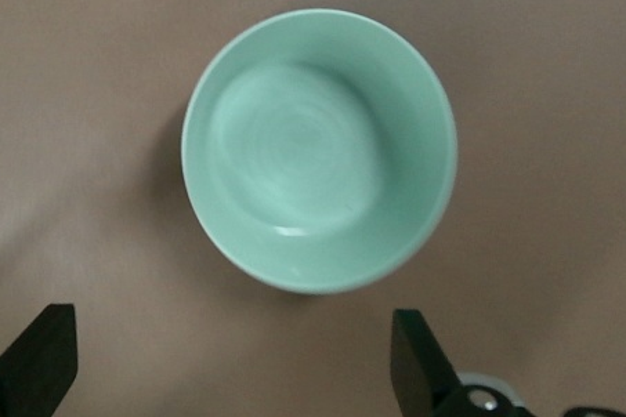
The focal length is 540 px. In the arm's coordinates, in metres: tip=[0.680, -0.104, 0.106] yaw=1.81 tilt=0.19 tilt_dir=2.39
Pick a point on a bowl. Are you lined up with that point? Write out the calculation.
Bowl: pixel (318, 130)
Going straight down, the gripper lands at: (216, 266)
Gap right in the picture: about 0.052 m
Gap up in the picture: about 0.067 m
Picture right, in the arm's axes = (cos(yaw), sin(yaw)) = (cos(1.81), sin(1.81)) = (-0.237, 0.972)
Picture up, in the arm's axes = (-sin(yaw), cos(yaw)) = (-0.972, -0.237)
Move = gap right * picture right + gap up * picture up = 0.052 * (-0.237, 0.972) + 0.067 * (-0.972, -0.237) = (-0.077, 0.035) m
New position = tip + move = (0.680, -0.104) + (-0.077, 0.035) = (0.603, -0.069) m
Length of the move = sqrt((-0.077)^2 + 0.035^2) = 0.085 m
Lined up (within 0.02 m)? 0.085 >= 0.02, so no
